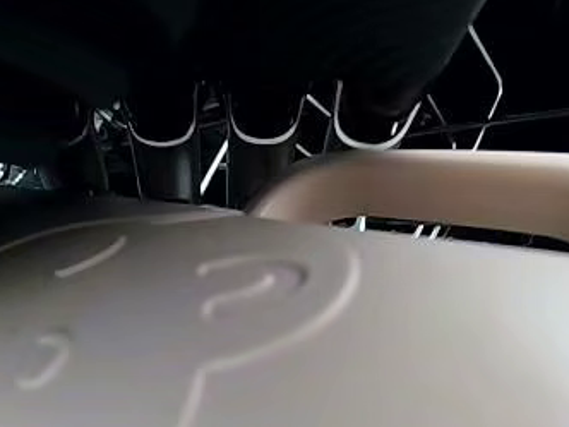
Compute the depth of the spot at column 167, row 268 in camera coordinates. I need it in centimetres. It's roughly 6.2 centimetres from the lens.
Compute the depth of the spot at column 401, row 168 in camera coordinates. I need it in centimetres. It's roughly 9.7 centimetres from the lens.
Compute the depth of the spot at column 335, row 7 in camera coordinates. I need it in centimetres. It's roughly 6.8 centimetres from the lens.
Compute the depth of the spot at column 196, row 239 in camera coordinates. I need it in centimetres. It's roughly 6.7 centimetres from the lens.
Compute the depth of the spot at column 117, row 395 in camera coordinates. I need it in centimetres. It's roughly 5.0 centimetres from the lens.
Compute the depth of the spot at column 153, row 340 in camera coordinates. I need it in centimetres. It's roughly 5.4 centimetres from the lens.
